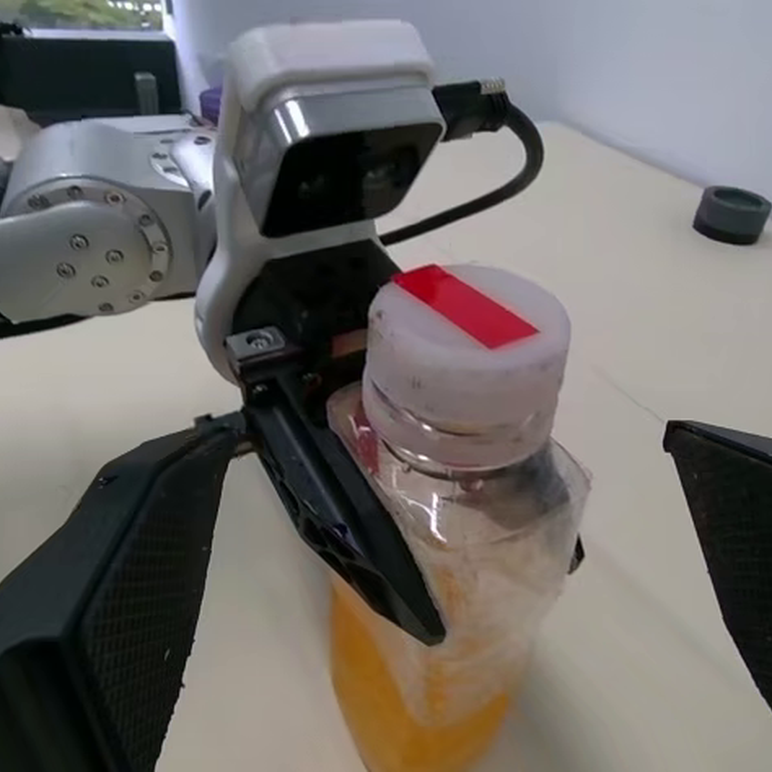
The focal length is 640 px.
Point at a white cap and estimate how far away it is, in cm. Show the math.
Location: (456, 401)
Endpoints: (367, 356), (562, 375)
Size in the image = √((562 - 367)² + (375 - 356)²) = 196 px
Actual size ≈ 3.7 cm
Distance = focal length × actual size / size in the image = 640 × 3.7 / 196 = 12.1 cm
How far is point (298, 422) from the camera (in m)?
0.160
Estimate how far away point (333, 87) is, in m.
0.144
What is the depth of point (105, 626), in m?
0.060
